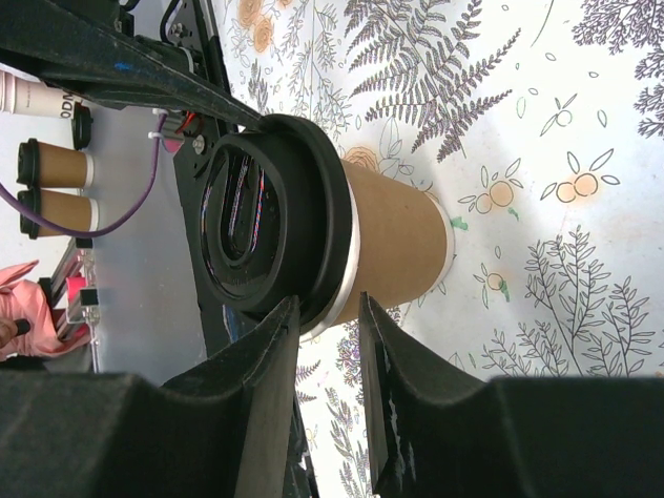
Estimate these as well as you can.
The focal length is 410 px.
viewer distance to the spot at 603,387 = 3 centimetres
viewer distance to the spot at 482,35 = 21 centimetres
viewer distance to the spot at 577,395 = 3 centimetres
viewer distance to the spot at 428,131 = 23 centimetres
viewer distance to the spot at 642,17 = 16 centimetres
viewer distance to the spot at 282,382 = 10 centimetres
